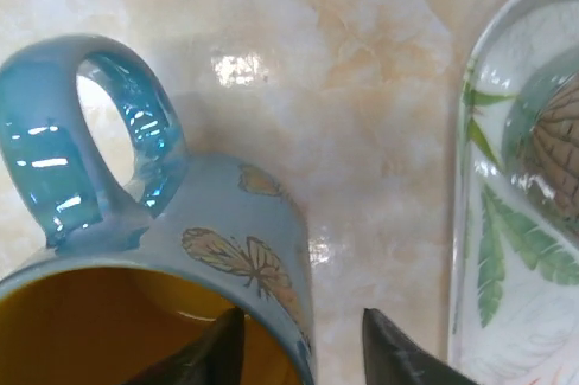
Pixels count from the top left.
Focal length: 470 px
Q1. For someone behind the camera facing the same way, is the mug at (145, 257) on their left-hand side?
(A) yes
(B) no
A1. A

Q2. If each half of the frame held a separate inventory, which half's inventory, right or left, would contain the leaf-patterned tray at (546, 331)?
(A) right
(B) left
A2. A

